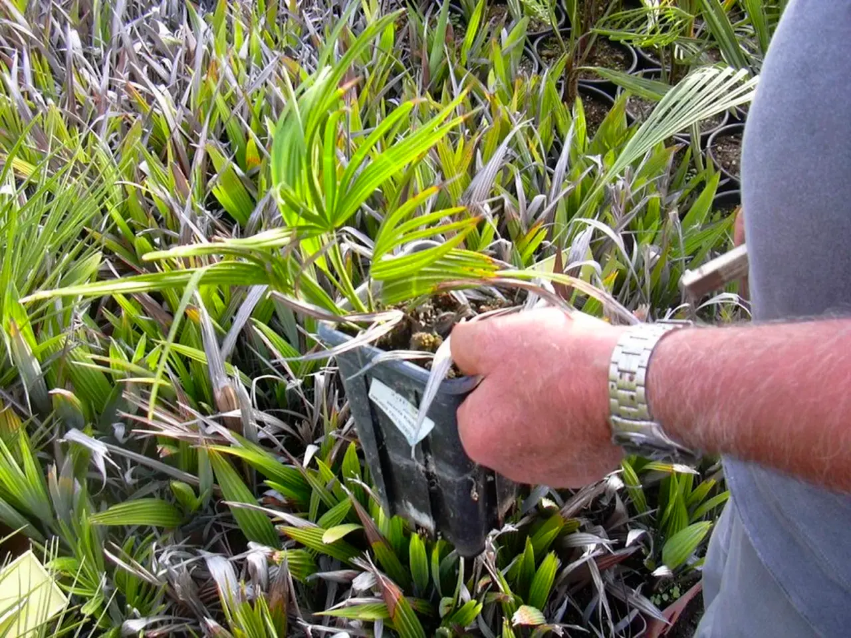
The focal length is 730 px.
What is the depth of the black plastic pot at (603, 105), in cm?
215.0
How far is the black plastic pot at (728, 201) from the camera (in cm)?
178.1
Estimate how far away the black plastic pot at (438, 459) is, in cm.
68.4
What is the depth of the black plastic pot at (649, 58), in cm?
235.7
